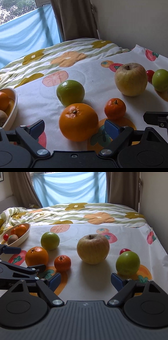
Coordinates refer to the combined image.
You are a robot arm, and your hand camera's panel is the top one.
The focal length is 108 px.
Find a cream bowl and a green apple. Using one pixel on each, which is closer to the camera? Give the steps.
Cream bowl: at (15, 97), depth ≈ 23.9 cm
Green apple: at (70, 92), depth ≈ 19.6 cm
Depths: 19.6 < 23.9
Closer to the camera: green apple
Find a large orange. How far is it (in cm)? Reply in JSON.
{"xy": [78, 122], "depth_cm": 14.3}
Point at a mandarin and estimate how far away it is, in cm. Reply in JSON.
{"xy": [115, 109], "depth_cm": 16.6}
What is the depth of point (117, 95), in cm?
21.9
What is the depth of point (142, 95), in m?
0.203
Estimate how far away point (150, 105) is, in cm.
18.1
